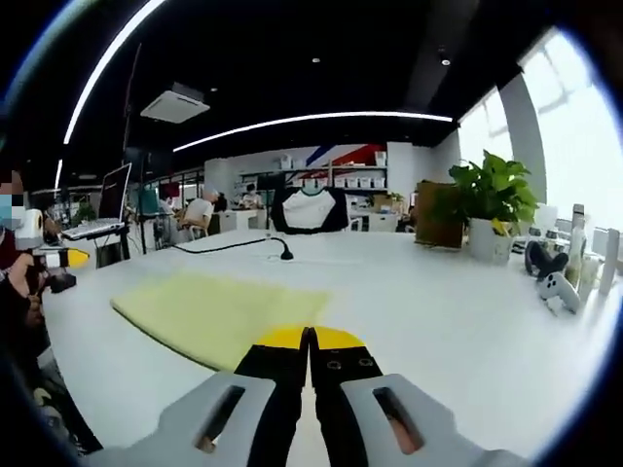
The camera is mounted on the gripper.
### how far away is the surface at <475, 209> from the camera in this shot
About 0.508 m

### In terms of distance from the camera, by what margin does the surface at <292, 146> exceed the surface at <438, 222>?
About 4.868 m

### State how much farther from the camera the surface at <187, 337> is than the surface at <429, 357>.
About 0.037 m

